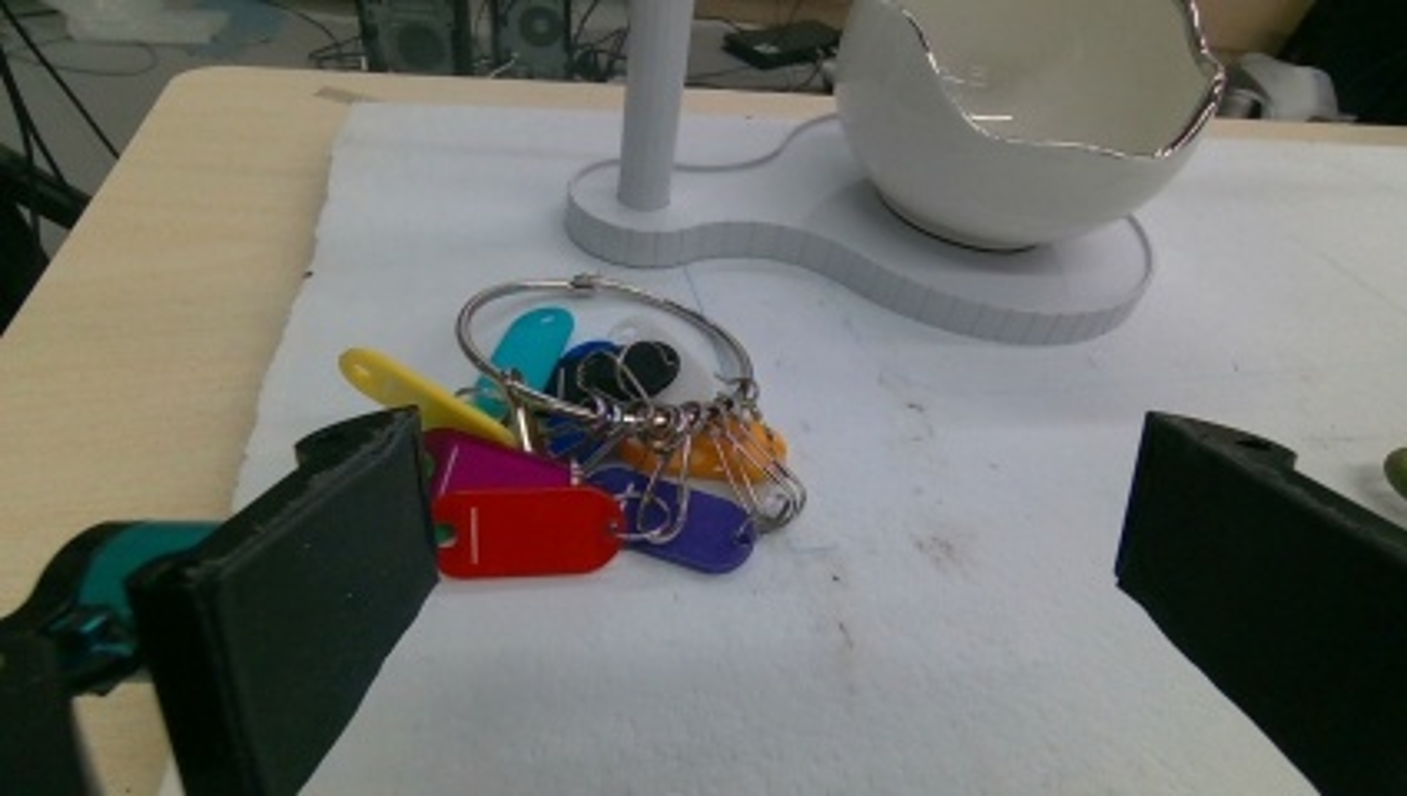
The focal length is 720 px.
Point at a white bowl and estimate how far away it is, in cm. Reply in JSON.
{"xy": [1027, 107], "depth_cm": 31.8}
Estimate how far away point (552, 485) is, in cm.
17.3
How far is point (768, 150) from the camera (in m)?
0.33
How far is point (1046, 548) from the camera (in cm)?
20.4
